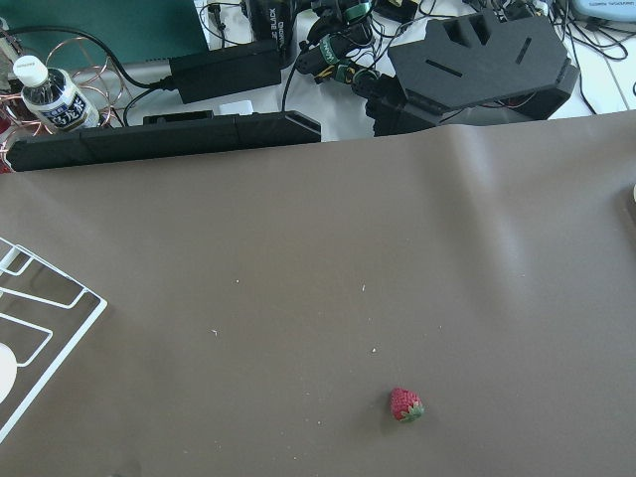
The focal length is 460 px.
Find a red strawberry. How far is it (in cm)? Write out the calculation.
Pixel: (407, 407)
Endpoints: (391, 404), (422, 404)
Apparent size = 422 - 391 = 31 px
Physical size ≈ 3.2 cm
Depth = focal length · physical size / apparent size = 460 · 3.2 / 31 = 47.5 cm
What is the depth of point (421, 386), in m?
0.500
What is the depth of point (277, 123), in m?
0.572
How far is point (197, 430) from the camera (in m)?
0.480
